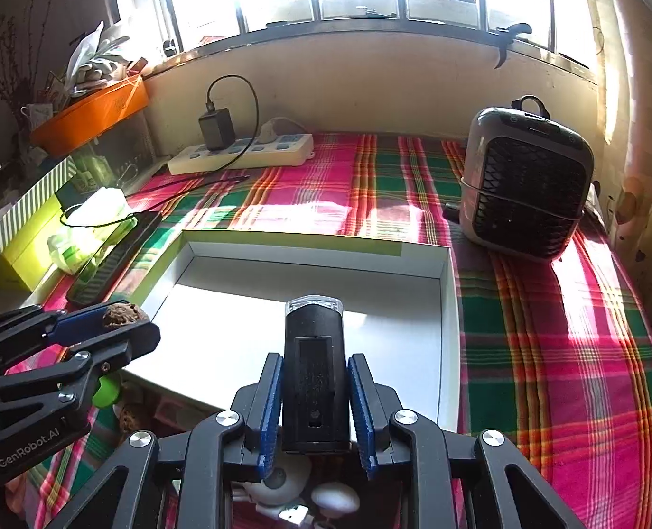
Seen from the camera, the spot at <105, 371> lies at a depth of 0.099 metres.
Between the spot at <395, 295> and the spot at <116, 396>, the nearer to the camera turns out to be the spot at <116, 396>.
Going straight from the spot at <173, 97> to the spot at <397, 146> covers 0.459 metres.
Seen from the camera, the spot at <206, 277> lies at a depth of 0.256 metres.
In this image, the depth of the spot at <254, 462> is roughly 0.061 metres.
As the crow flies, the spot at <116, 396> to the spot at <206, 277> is 0.139 metres.
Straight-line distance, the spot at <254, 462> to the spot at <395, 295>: 0.179 metres.
